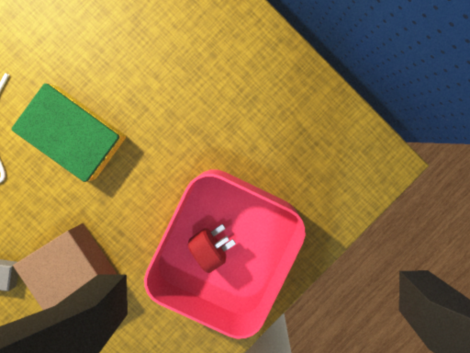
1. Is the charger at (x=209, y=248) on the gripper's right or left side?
I'm going with left.
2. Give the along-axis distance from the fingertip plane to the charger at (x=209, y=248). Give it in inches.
Close to 11.1 in.
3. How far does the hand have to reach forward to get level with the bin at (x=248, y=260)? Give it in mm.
It's 320 mm.
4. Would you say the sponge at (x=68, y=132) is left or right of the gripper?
I'm going with left.
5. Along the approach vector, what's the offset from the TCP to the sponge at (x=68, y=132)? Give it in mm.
Approx. 293 mm.
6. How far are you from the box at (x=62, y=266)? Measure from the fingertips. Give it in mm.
Roughly 371 mm.
